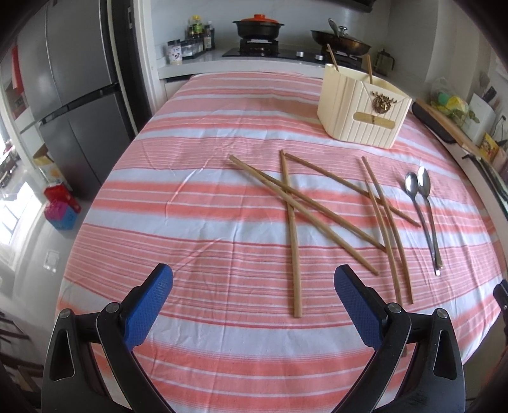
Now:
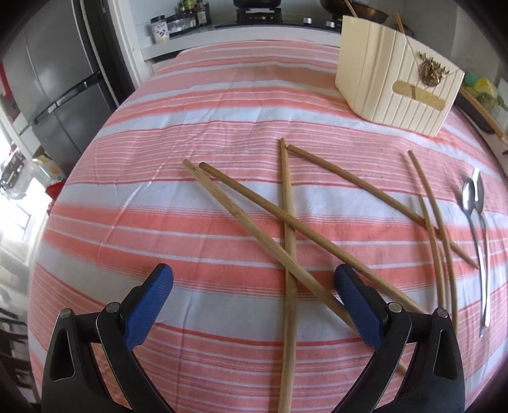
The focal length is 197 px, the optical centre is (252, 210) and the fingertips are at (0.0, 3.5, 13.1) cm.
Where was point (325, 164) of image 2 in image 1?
[307, 164]
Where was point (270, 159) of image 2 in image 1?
[275, 160]
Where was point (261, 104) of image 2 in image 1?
[267, 128]
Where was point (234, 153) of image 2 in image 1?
[254, 157]
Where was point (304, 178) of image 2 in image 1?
[295, 171]
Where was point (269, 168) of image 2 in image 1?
[275, 165]
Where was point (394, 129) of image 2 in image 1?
[356, 144]
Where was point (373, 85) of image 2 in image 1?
[340, 116]
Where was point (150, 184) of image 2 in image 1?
[202, 169]
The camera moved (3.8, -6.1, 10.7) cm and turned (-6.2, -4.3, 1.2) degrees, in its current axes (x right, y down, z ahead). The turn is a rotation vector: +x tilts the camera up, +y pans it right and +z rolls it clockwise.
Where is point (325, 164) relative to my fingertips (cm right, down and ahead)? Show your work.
Same point in image 1: (307, 164)
Lens distortion: too large to triangulate
Depth by eye: about 15.1 cm
Right of the camera: about 6.0 cm
Down from the camera: about -3.8 cm
Offset = (right, down, depth) - fingertips = (6.0, -3.8, 15.1) - (0.0, 3.5, 13.1) = (6.0, -7.3, 2.0) cm
Would the fingertips close on that exact spot? no
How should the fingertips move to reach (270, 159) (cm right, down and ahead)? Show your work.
Same point in image 1: (275, 160)
Lens distortion: small
Corrected for the turn = (275, 160) rotated by (6.2, 4.3, -1.2) degrees = (290, 135)
Disparity in y = 135 - 159 = -24 px
Pixels from centre = 135 - 210 = -75 px
Depth = (focal length * move down - pixels from centre * move ahead) / disparity = (197 * (-6.1) - (-75) * 10.7) / (-24) = (-1201.7 - (-802.5)) / (-24) = -399.2 / (-24) = 16.6 cm
Right of the camera: about 1.5 cm
Down from the camera: about -4.5 cm
Offset = (right, down, depth) - fingertips = (1.5, -4.5, 16.6) - (0.0, 3.5, 13.1) = (1.5, -8.0, 3.5) cm
Would the fingertips close on that exact spot? no
